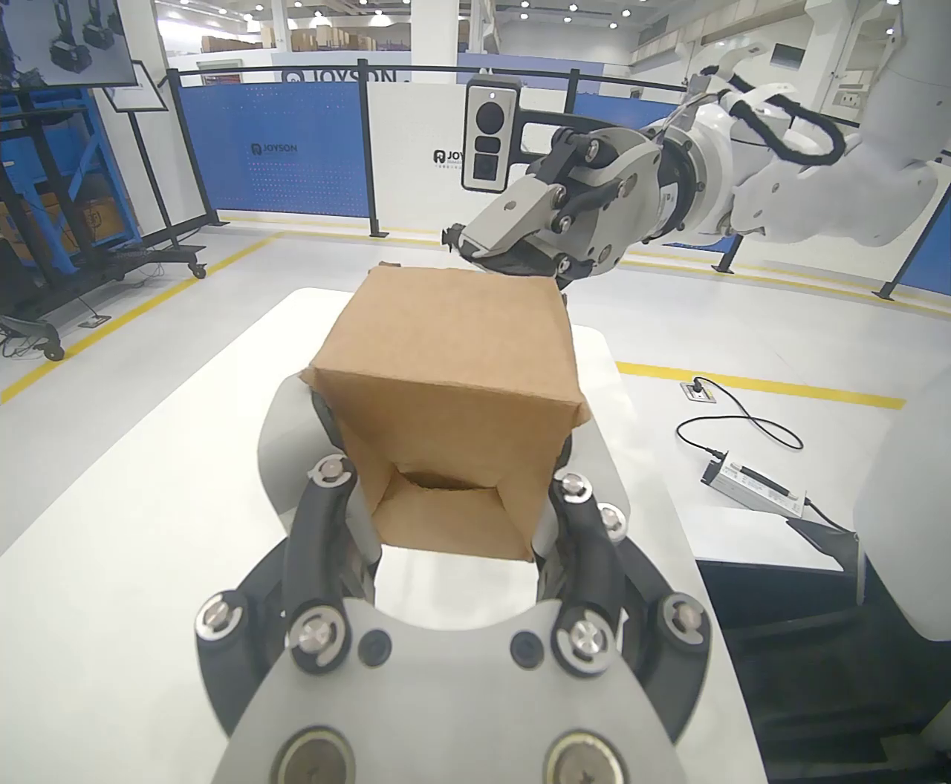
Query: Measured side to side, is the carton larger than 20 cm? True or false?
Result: false
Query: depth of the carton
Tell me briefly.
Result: About 11.4 cm from the camera.
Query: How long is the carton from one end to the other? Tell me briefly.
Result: Estimated 11.1 cm.
